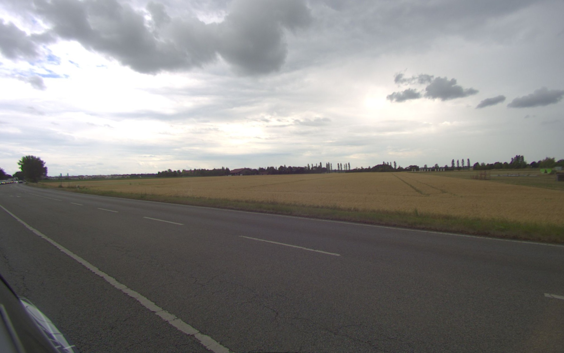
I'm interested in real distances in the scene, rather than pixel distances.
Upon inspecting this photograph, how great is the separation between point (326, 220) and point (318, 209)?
2846 millimetres

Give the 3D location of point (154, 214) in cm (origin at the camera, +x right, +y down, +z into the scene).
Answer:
(-542, 166, 1293)

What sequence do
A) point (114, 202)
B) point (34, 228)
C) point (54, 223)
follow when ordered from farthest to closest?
point (114, 202)
point (54, 223)
point (34, 228)

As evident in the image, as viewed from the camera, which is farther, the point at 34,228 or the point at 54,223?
the point at 54,223

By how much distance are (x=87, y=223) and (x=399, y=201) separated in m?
15.1

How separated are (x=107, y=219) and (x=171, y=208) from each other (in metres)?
4.64

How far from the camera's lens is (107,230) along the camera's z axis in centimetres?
872

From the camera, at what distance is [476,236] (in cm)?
736

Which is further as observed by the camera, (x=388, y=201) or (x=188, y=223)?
(x=388, y=201)

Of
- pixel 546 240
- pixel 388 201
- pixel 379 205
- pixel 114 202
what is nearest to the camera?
pixel 546 240

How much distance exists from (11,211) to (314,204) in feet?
50.5

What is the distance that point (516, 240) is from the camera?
268 inches

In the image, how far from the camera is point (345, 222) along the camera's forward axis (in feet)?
33.0

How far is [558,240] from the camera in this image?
666 centimetres

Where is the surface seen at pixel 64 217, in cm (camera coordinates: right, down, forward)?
(-877, 170, 1208)

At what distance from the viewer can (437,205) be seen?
14391mm

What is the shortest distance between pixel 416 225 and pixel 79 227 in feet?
34.5

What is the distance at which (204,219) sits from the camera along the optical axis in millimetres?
11084

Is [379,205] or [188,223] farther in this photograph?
[379,205]

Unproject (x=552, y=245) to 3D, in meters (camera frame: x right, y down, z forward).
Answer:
(5.93, 1.46, 6.33)

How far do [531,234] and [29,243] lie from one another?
39.5 feet

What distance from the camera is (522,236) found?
7095 millimetres

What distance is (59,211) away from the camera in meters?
14.8
